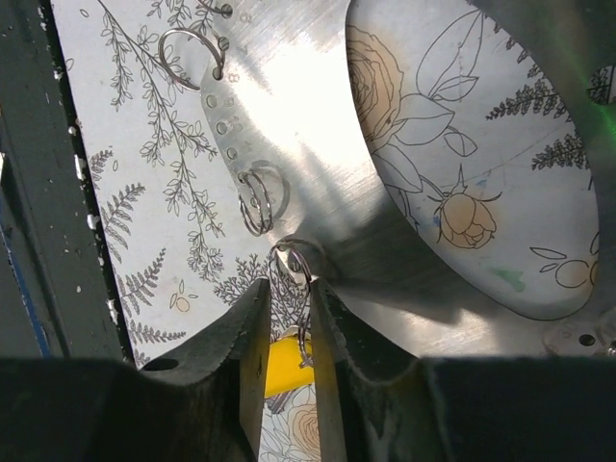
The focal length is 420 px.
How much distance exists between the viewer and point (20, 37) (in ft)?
0.543

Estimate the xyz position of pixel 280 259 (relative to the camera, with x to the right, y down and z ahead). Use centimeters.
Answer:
(-1.1, 1.1, 16.1)

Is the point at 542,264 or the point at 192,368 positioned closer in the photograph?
the point at 192,368

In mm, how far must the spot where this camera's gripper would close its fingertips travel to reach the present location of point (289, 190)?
35

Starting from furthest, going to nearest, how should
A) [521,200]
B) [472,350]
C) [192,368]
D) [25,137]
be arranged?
[25,137]
[472,350]
[521,200]
[192,368]

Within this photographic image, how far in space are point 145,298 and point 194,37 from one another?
0.392 ft

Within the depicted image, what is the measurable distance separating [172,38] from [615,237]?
154 mm

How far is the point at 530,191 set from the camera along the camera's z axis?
12.6 cm

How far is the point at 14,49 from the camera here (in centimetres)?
16.9

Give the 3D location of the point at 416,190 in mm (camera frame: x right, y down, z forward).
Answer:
(35, -13, 137)

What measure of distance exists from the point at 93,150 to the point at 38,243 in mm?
71

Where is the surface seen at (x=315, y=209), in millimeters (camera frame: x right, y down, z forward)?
(2, -8, 149)

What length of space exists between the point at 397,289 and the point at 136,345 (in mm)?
141

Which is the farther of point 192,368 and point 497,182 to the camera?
point 497,182

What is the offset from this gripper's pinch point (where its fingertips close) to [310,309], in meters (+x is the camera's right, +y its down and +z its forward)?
(0.008, 0.010, 0.008)

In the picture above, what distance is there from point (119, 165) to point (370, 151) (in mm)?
106

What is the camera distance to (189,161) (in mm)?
161

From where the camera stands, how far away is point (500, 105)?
12.0 centimetres

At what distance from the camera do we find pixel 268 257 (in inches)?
6.44

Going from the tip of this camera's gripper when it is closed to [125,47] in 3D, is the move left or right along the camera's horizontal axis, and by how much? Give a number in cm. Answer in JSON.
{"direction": "left", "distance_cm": 6.1}

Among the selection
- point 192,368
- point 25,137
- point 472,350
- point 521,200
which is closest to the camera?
point 192,368

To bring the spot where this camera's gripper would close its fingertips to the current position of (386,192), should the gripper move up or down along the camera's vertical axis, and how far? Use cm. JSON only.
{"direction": "up", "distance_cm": 3.2}

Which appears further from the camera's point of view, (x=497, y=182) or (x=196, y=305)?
(x=196, y=305)

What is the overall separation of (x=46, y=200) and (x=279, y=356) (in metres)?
0.134

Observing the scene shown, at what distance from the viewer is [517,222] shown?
0.130 meters

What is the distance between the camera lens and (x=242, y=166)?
15.3 centimetres

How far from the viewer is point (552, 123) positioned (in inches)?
4.64
